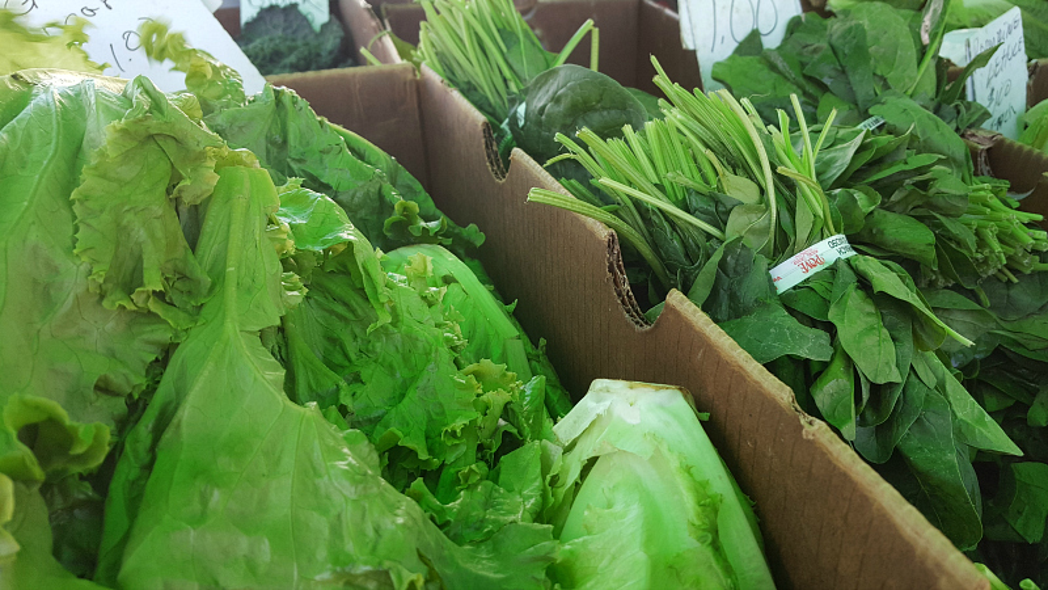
Do you know how wide the dark green leafy vegetable @ <844, 303> is?
(A) 16.5cm (B) 46.6cm (C) 9.8cm (D) 27.7cm
(A)
What depth does the camera see the spinach leaf @ <941, 473> at?
(A) 25.2cm (B) 67.6cm (C) 41.3cm
(C)
Which is nearer in depth, the dark green leafy vegetable @ <844, 303> or the curly lettuce leaf @ <339, 171>?
(A) the dark green leafy vegetable (B) the curly lettuce leaf
(A)
